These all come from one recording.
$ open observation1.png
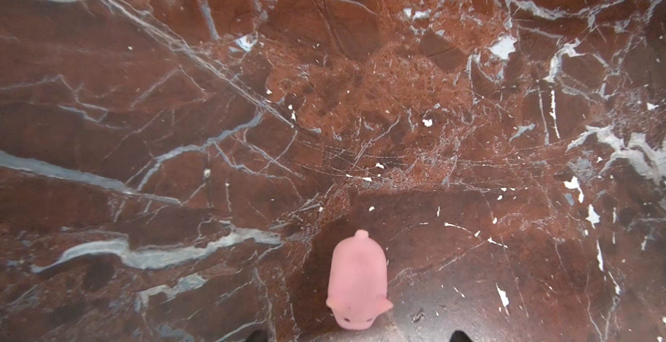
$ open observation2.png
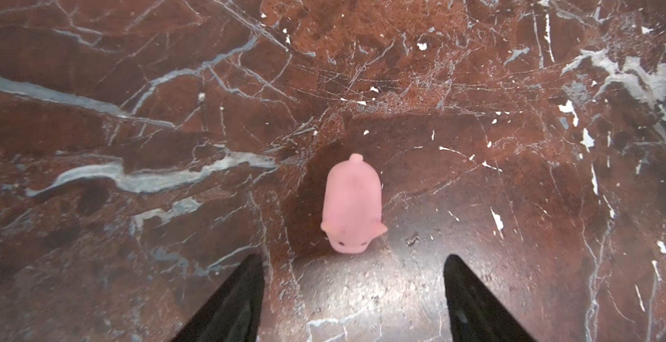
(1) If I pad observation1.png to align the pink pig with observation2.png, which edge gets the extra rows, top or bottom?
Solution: Bottom.
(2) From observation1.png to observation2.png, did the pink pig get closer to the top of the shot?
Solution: Yes.
